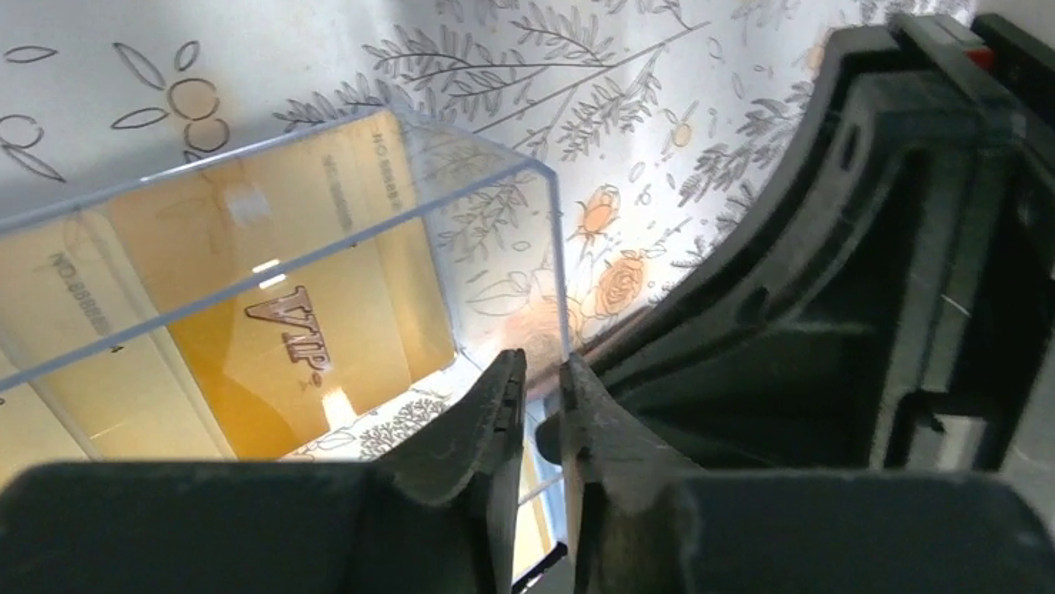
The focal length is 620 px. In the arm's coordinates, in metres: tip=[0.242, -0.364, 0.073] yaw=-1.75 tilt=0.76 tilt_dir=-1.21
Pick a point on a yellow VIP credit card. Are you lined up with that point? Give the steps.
Yellow VIP credit card: pixel (47, 276)
Where the gripper would land if lowered straight down: (418, 274)
Offset right in the image ≈ -0.085 m
Offset up in the image ≈ 0.029 m
Image right, in the arm's axes = (cos(yaw), sin(yaw)) = (cos(-1.75), sin(-1.75)) = (-0.178, -0.984)
Image up, in the arm's axes = (-sin(yaw), cos(yaw)) = (0.984, -0.178)
Move = offset right × image right + offset up × image up = -0.085 × (-0.178, -0.984) + 0.029 × (0.984, -0.178) = (0.044, 0.078) m
New position = tip + move = (0.242, -0.364) + (0.044, 0.078) = (0.286, -0.286) m
Distance to move = √(0.044² + 0.078²) = 0.090 m
Lined up (within 0.02 m)? 0.090 ≥ 0.02, so no
